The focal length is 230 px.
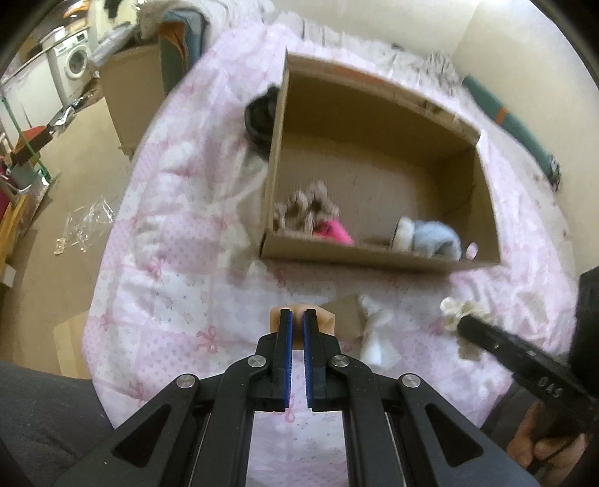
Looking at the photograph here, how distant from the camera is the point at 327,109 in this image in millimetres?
235

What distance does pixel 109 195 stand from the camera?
0.75 meters

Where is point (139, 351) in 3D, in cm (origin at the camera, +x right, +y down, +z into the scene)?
(-14.1, 8.7, 15.8)

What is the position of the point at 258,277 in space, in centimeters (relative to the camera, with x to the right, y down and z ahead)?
(-3.8, 2.2, 22.0)

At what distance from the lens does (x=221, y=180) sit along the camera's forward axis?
0.885 feet

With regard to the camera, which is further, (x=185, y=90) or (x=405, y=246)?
(x=185, y=90)

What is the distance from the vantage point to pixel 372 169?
29.9 centimetres

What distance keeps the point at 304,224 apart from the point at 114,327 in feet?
0.76

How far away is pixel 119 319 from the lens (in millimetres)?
171

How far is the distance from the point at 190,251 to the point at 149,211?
81 mm

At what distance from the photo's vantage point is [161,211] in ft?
0.74

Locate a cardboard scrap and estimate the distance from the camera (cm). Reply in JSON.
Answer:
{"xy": [346, 311], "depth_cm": 21.2}

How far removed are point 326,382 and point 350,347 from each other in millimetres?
150

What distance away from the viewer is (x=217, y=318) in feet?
0.64

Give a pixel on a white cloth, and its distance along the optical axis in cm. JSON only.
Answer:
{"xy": [378, 337], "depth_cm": 19.0}

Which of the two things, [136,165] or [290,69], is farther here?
[136,165]

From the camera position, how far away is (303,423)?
0.16 m

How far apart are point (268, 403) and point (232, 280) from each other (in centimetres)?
15.6

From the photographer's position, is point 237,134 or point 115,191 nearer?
point 237,134
